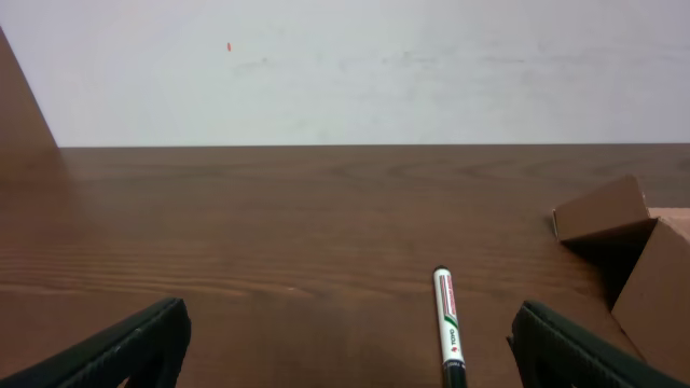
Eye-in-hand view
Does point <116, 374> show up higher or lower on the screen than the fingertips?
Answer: lower
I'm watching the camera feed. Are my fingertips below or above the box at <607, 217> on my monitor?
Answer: below
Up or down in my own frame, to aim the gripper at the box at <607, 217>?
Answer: down
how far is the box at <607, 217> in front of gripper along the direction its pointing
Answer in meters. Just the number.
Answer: 0.191
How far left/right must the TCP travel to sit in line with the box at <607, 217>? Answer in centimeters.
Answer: right 22.6
